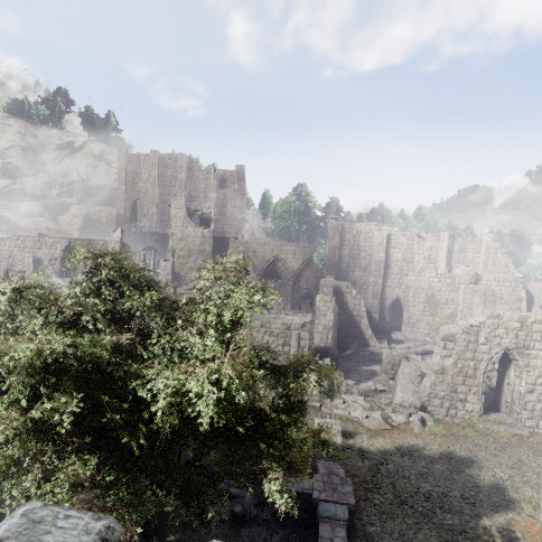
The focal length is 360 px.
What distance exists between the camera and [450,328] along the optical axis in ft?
66.0

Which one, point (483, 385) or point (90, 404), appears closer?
point (90, 404)

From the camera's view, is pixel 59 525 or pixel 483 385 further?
pixel 483 385

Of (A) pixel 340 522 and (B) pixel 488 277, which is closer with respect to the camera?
(A) pixel 340 522

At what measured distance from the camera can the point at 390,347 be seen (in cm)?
3105

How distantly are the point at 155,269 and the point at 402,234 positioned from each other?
107 feet

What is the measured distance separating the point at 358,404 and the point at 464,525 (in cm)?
875

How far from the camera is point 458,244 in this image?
153 ft

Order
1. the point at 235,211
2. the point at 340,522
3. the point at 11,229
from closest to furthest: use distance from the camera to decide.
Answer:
the point at 340,522
the point at 235,211
the point at 11,229

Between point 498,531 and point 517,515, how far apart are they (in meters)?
1.44

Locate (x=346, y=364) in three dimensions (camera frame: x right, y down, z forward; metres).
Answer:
(5.86, 7.25, 27.69)

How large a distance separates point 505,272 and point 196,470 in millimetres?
41817

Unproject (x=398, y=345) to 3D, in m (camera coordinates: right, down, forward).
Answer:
(11.34, 6.66, 31.87)

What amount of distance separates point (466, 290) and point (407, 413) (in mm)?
22401

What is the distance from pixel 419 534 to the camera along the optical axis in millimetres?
11351

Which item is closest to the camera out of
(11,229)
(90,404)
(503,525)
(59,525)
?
(59,525)

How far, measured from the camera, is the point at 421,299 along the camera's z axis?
38964 mm

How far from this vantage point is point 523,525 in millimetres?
11986

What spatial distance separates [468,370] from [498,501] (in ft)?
25.0

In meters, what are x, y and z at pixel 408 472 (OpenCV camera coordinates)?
(5.69, 8.34, 14.79)

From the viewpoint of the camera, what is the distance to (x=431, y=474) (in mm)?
14611

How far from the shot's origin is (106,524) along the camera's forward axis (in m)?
2.08

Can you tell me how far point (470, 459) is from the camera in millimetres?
15985
